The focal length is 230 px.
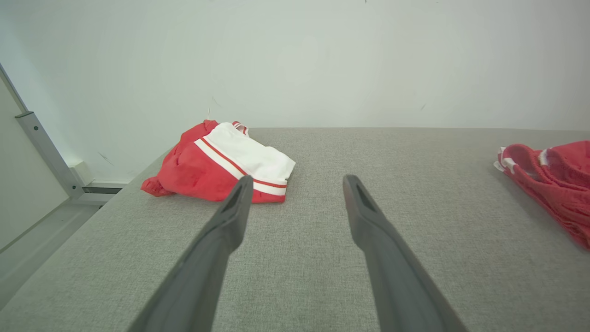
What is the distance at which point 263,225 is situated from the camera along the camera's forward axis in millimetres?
250

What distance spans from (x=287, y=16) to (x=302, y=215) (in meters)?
0.512

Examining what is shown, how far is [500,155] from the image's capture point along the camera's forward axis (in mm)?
302

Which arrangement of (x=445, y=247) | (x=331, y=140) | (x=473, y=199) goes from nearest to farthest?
(x=445, y=247)
(x=473, y=199)
(x=331, y=140)

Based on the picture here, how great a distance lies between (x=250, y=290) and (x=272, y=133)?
1.078ft

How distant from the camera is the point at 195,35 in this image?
1.851 feet

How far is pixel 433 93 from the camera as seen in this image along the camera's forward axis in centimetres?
59.3

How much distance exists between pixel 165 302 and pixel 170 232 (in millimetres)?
230

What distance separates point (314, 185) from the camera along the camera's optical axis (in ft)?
0.974

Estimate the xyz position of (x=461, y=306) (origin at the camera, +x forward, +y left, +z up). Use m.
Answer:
(0.176, -0.136, -0.106)

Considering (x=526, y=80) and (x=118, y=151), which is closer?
(x=526, y=80)

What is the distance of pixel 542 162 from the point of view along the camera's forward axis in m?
0.243

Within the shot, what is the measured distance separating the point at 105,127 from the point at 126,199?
588 millimetres

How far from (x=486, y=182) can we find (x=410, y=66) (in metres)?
0.407

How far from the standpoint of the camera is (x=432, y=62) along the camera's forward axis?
55.5 centimetres

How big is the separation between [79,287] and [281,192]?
22.4 centimetres

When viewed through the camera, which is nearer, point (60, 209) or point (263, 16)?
point (263, 16)

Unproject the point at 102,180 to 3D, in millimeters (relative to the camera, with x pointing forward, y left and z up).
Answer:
(841, 747, -16)

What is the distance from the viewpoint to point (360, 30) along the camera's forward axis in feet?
1.745

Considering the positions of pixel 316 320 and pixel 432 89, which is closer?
pixel 316 320

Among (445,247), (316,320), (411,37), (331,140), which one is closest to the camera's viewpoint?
(316,320)

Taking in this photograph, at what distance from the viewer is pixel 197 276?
62 mm

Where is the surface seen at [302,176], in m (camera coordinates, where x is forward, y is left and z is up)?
(0.314, -0.011, 0.000)
